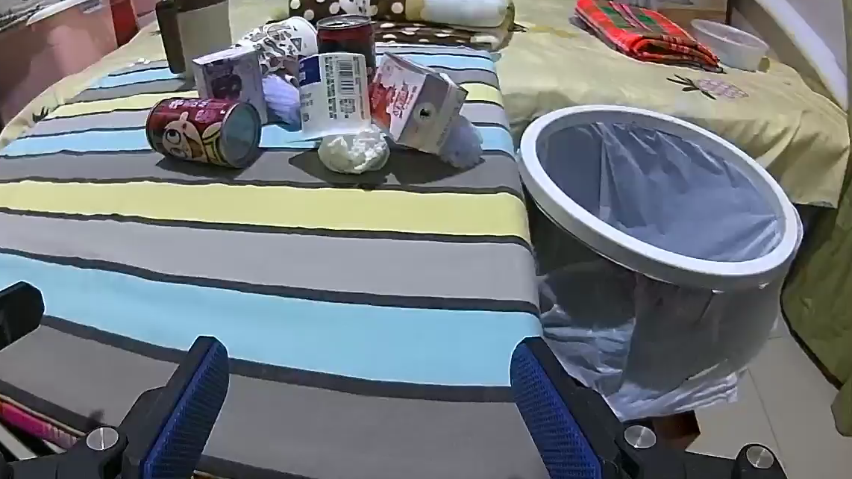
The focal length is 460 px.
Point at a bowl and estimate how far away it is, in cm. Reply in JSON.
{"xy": [732, 43], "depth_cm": 79.5}
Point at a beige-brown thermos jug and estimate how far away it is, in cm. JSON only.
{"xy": [195, 21], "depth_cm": 48.7}
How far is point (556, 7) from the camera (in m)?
1.145
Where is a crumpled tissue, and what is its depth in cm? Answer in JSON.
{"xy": [353, 151], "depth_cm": 30.2}
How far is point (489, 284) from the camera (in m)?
0.228
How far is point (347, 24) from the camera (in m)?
0.366
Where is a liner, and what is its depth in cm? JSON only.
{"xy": [661, 196], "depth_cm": 39.6}
